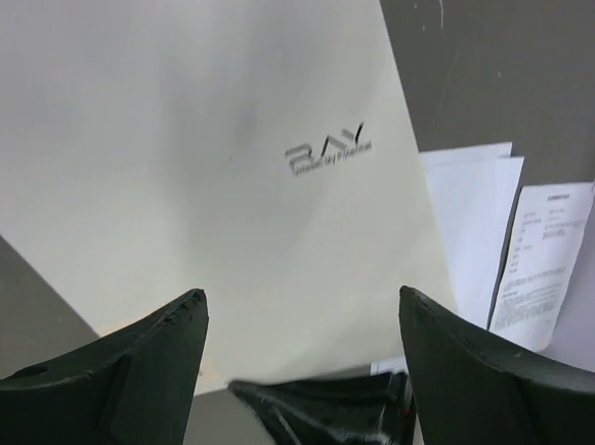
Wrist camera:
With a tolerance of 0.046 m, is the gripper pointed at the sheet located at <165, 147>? Nope
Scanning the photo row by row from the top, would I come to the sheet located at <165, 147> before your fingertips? Yep.
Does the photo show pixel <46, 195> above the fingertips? Yep.
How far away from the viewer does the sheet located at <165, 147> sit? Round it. It's 0.28 m away.
